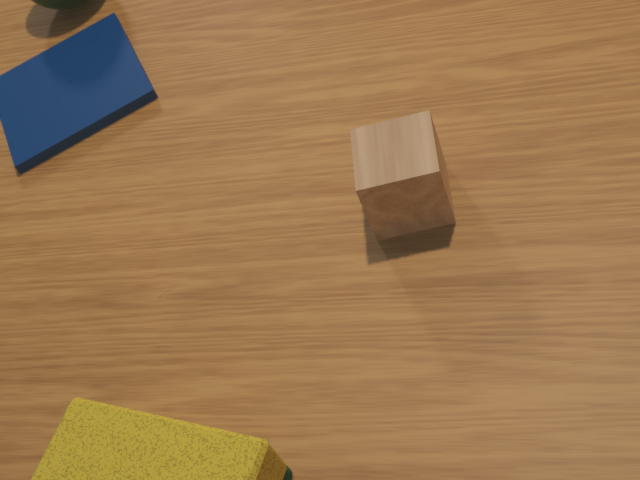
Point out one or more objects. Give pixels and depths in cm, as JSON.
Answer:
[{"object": "tile", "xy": [71, 92], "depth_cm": 53.6}]

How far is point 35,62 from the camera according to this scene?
56.6cm

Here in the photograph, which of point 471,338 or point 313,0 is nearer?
point 471,338

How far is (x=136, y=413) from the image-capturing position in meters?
0.359

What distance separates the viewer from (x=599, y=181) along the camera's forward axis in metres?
0.395

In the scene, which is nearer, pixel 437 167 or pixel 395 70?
pixel 437 167

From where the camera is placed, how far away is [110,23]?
0.566 metres

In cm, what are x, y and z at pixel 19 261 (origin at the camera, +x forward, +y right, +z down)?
(47.5, -15.5, 1.1)

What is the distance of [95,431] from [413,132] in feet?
0.587

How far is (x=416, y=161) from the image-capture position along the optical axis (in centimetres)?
38.5

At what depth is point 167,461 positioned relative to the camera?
0.342 m

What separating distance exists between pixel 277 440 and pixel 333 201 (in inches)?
4.73

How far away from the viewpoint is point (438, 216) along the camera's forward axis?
0.401 metres

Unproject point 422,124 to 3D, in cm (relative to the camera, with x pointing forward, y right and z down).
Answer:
(39.6, 4.4, -4.9)

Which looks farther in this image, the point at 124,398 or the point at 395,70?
the point at 395,70

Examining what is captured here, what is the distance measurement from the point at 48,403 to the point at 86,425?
0.060 metres

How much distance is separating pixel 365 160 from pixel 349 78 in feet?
0.330

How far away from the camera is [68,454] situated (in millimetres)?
358
